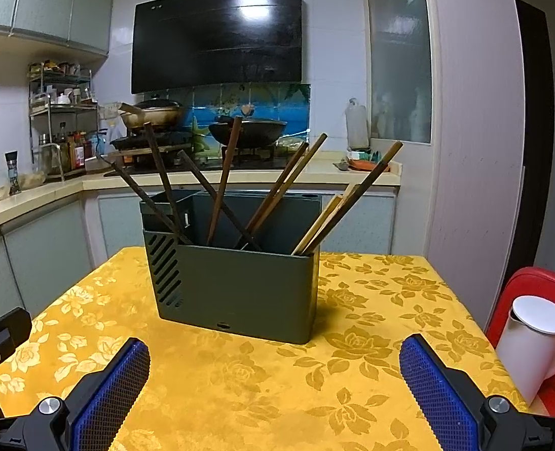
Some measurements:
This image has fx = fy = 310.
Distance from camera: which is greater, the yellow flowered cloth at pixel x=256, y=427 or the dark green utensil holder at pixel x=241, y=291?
the dark green utensil holder
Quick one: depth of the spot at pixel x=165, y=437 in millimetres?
211 mm
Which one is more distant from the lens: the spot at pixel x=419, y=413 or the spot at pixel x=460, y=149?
the spot at pixel x=460, y=149
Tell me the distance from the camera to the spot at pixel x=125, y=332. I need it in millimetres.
358 mm
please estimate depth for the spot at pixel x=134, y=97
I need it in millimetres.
1483 mm
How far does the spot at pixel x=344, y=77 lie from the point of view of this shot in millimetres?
1427 mm
